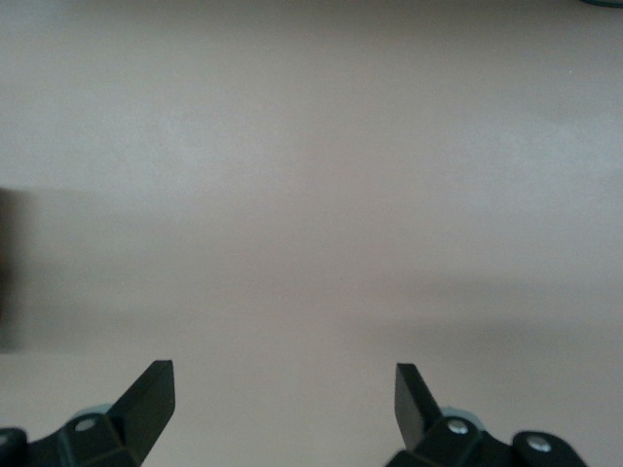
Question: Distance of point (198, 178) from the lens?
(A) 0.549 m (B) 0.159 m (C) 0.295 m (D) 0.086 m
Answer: A

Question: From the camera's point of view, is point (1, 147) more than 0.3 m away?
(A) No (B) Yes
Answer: B

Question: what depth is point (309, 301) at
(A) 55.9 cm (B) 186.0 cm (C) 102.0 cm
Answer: A

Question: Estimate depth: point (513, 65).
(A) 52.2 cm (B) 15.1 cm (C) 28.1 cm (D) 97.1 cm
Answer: A

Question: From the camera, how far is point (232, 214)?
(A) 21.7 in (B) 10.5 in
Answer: A

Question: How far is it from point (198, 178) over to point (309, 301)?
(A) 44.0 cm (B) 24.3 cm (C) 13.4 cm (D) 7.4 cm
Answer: B

